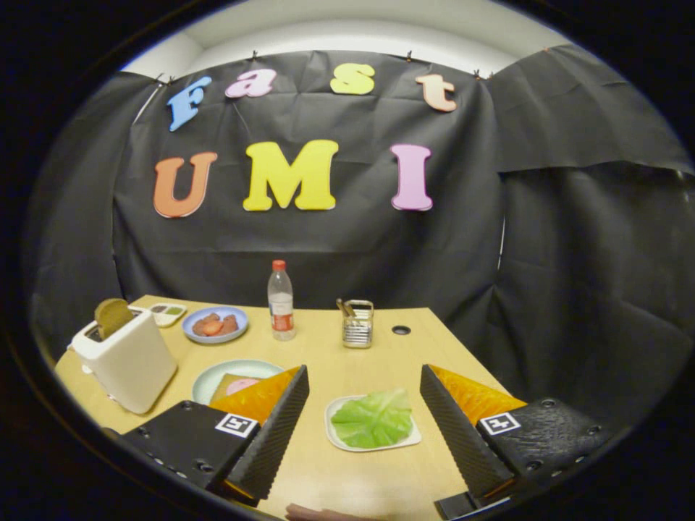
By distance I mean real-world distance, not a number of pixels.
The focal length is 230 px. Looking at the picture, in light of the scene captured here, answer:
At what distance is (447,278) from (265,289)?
0.753 m

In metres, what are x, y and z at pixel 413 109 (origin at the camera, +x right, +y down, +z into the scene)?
(0.259, -0.755, 0.772)

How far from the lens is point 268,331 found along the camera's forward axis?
618 mm

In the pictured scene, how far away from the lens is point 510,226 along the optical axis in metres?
0.776

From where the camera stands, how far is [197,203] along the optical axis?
2.595 feet

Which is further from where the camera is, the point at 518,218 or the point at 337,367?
the point at 518,218

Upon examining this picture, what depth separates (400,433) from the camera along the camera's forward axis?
0.251 m

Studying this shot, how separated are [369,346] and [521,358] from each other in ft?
2.078

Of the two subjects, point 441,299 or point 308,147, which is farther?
point 441,299

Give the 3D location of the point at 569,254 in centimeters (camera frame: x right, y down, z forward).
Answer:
(71.1, -2.9, 49.3)

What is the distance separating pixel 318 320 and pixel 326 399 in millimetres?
375

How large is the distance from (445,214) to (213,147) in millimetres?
1043

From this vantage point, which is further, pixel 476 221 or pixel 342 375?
pixel 476 221

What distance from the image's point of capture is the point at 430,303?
3.113ft

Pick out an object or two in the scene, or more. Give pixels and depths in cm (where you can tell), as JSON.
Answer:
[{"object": "metal holder", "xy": [357, 323], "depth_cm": 56.8}, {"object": "pale green plate", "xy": [219, 375], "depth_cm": 36.7}, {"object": "blue plate", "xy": [214, 324], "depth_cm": 55.8}, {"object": "counter", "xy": [328, 354], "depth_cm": 51.9}, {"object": "white toaster", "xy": [125, 359]}, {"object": "red cap", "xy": [279, 265], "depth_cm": 55.3}]

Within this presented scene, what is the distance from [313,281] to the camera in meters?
0.906

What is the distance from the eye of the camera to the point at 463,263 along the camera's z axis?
88.6cm

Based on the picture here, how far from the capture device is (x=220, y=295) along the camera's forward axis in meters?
0.867
